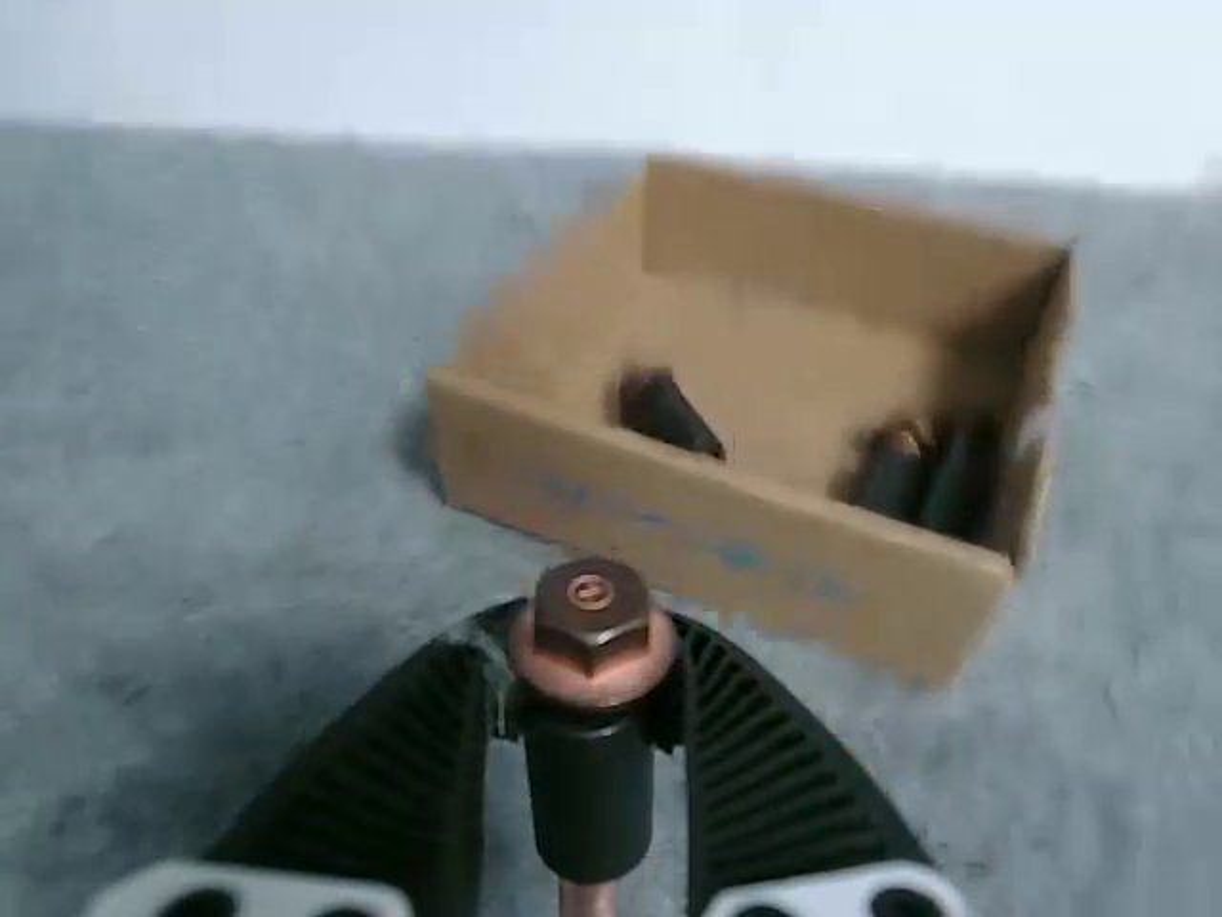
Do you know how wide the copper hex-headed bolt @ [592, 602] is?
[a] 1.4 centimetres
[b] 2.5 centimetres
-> a
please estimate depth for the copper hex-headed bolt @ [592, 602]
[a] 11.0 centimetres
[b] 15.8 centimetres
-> a
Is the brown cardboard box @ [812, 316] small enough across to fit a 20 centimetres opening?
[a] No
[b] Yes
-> b
